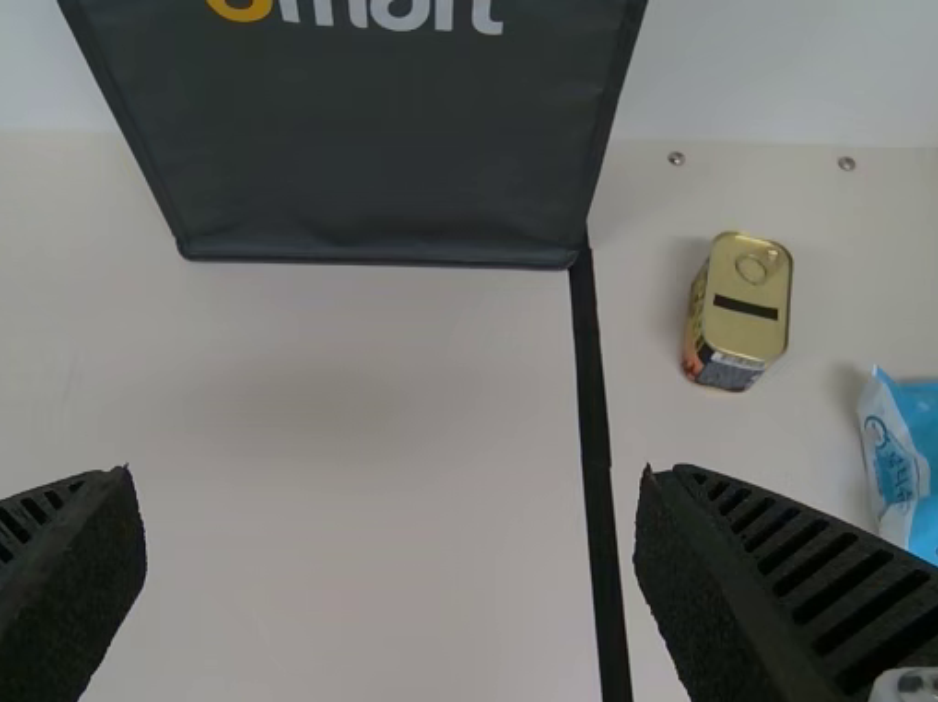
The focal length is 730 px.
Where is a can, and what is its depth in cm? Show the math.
Location: (741, 293)
Edge pixels: (729, 390), (749, 236)
Size in pixels = sqrt((749 - 729)**2 + (390 - 236)**2) = 155 px
Actual size ~ 10.8 cm
Depth = focal length * actual size / size in pixels = 730 * 10.8 / 155 = 50.9 cm
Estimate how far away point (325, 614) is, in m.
0.430
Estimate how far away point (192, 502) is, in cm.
45.7
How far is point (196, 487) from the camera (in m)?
0.461
